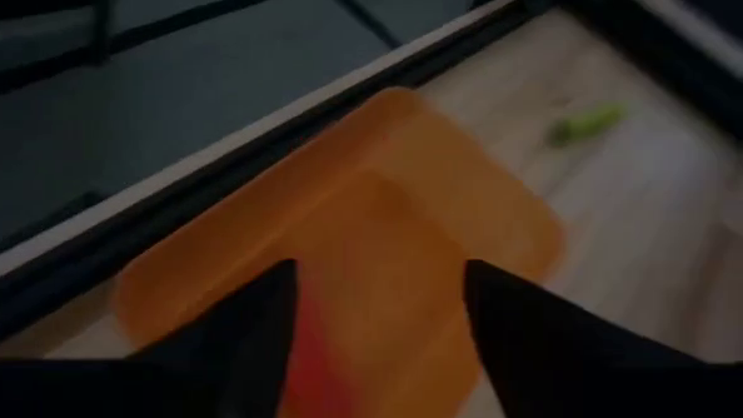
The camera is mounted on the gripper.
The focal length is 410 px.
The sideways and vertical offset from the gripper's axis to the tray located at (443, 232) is 5.3 cm to the right and 4.9 cm down.
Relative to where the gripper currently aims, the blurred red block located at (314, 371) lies 2.7 cm to the left and 9.5 cm down.
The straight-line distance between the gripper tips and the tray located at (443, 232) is 16.3 cm.
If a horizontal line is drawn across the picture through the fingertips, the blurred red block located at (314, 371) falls below it.
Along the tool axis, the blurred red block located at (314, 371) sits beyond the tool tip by 7.2 cm.
